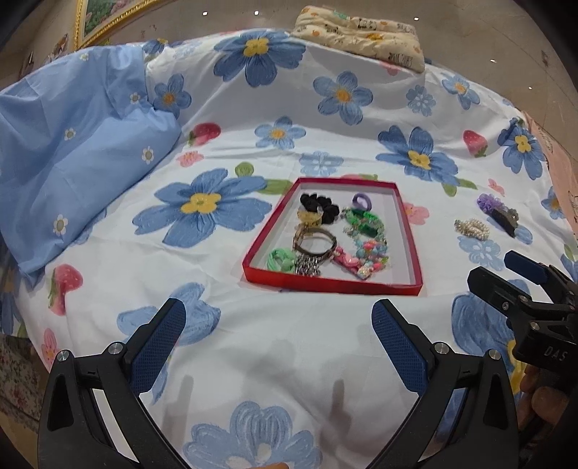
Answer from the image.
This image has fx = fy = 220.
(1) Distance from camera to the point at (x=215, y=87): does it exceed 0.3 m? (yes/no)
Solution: Yes
